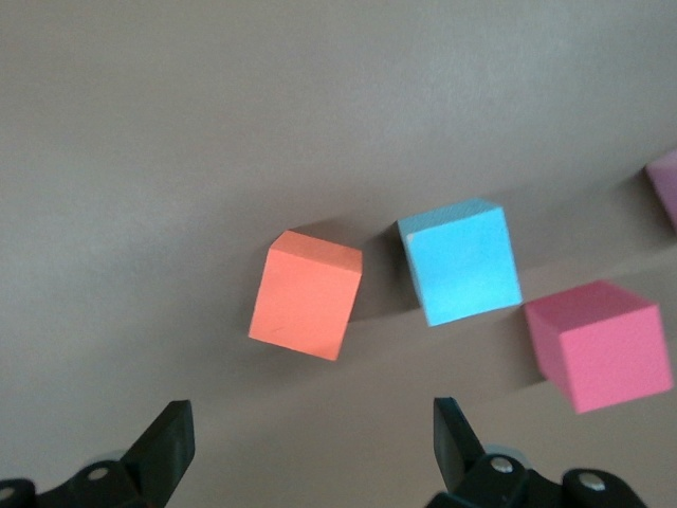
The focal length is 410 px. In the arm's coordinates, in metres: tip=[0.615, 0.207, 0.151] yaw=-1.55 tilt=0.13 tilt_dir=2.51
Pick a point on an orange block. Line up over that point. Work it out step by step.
Orange block: at (308, 295)
Where the gripper would land: (334, 318)
Error right in the picture ≈ -0.016 m
Error up in the picture ≈ 0.014 m
Picture right, in the arm's axes = (cos(yaw), sin(yaw)) = (cos(-1.55), sin(-1.55)) = (0.021, -1.000)
Picture up, in the arm's axes = (-sin(yaw), cos(yaw)) = (1.000, 0.021)
Move = error right · picture right + error up · picture up = -0.016 · (0.021, -1.000) + 0.014 · (1.000, 0.021) = (0.014, 0.016) m
Target = tip + move = (0.615, 0.207) + (0.014, 0.016) = (0.629, 0.223) m
Distance to move = √(0.014² + 0.016²) = 0.021 m
Lined up to begin with (within 0.02 m)? 0.021 ≥ 0.02, so no
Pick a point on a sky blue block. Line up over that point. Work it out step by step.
Sky blue block: at (462, 261)
Where the gripper would land: (334, 318)
Error right in the picture ≈ 0.078 m
Error up in the picture ≈ 0.035 m
Picture right, in the arm's axes = (cos(yaw), sin(yaw)) = (cos(-1.55), sin(-1.55)) = (0.021, -1.000)
Picture up, in the arm's axes = (-sin(yaw), cos(yaw)) = (1.000, 0.021)
Move = error right · picture right + error up · picture up = 0.078 · (0.021, -1.000) + 0.035 · (1.000, 0.021) = (0.037, -0.077) m
Target = tip + move = (0.615, 0.207) + (0.037, -0.077) = (0.652, 0.130) m
Distance to move = √(0.037² + (-0.077)²) = 0.085 m
Lined up to begin with (within 0.02 m)? 0.085 ≥ 0.02, so no
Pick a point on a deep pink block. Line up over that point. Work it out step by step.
Deep pink block: at (600, 343)
Where the gripper would land: (334, 318)
Error right in the picture ≈ 0.165 m
Error up in the picture ≈ -0.016 m
Picture right, in the arm's axes = (cos(yaw), sin(yaw)) = (cos(-1.55), sin(-1.55)) = (0.021, -1.000)
Picture up, in the arm's axes = (-sin(yaw), cos(yaw)) = (1.000, 0.021)
Move = error right · picture right + error up · picture up = 0.165 · (0.021, -1.000) + (-0.016) · (1.000, 0.021) = (-0.013, -0.165) m
Target = tip + move = (0.615, 0.207) + (-0.013, -0.165) = (0.602, 0.042) m
Distance to move = √((-0.013)² + (-0.165)²) = 0.166 m
Lined up to begin with (within 0.02 m)? 0.166 ≥ 0.02, so no
